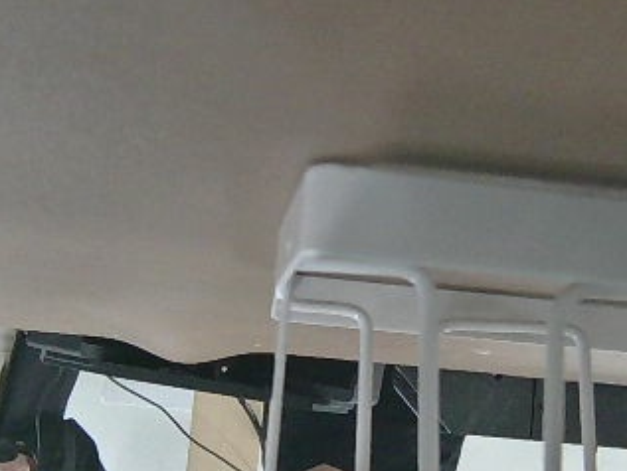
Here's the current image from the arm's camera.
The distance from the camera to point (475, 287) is 25.9 cm.
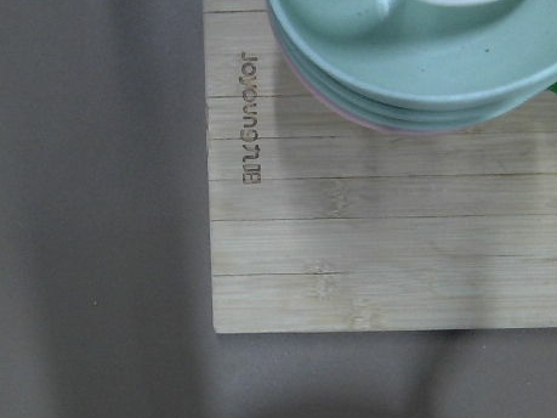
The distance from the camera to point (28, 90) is 32.1 cm.
